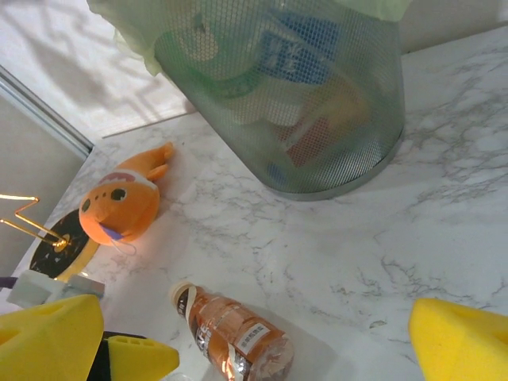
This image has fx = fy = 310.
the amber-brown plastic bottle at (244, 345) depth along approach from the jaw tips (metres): 0.107
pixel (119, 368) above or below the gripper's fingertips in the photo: below
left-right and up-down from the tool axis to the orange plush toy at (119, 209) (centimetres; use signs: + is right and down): [-19.0, 12.9]
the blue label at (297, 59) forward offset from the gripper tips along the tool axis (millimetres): 182
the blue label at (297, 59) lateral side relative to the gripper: right
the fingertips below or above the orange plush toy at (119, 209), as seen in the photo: below
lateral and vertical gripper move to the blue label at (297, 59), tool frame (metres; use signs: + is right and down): [0.030, -0.065]
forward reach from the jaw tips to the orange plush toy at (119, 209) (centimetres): 31.1
